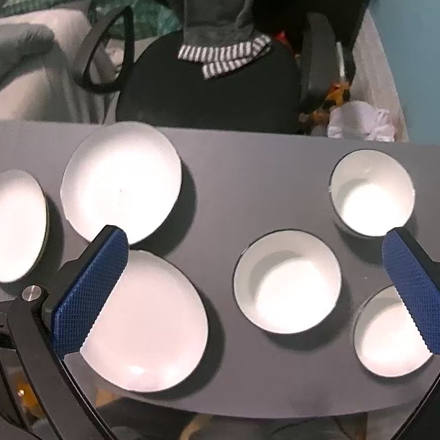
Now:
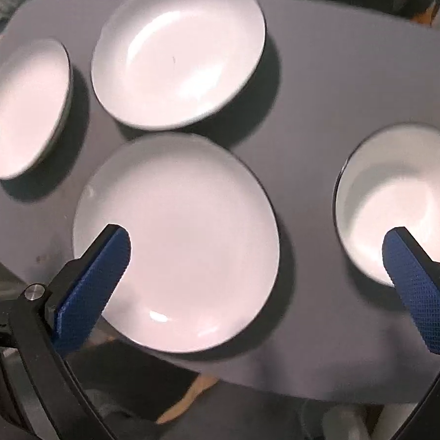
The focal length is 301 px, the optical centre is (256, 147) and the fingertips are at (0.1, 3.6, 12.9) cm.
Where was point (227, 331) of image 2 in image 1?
[181, 375]
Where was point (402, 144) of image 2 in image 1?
[284, 241]
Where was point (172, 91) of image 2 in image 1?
[122, 216]
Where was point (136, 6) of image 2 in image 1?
[87, 148]
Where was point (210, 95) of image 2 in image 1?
[148, 220]
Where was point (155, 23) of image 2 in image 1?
[103, 163]
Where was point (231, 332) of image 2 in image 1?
[182, 376]
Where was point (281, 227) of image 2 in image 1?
[208, 304]
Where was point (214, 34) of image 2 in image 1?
[146, 172]
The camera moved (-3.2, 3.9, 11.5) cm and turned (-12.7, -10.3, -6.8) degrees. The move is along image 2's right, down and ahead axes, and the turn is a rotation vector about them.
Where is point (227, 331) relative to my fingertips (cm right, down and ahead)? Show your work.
In image 1: (181, 375)
Lens distortion: too large to triangulate
Estimated depth: about 19.0 cm
Right of the camera: about -2.1 cm
Down from the camera: about 13.5 cm
From the fingertips = (right, down, depth) - fingertips = (-2.1, 13.5, 19.0) - (0.1, 3.6, 12.9) = (-2.2, 9.9, 6.1) cm
Between the fingers? no
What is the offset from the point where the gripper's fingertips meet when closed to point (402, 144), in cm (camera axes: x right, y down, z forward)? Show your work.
In image 1: (284, 241)
Lens distortion: too large to triangulate
Estimated depth: about 22.4 cm
Right of the camera: about 11.9 cm
Down from the camera: about -0.2 cm
From the fingertips = (right, down, depth) - fingertips = (11.9, -0.2, 22.4) - (0.1, 3.6, 12.9) = (11.8, -3.8, 9.5) cm
Between the fingers? no
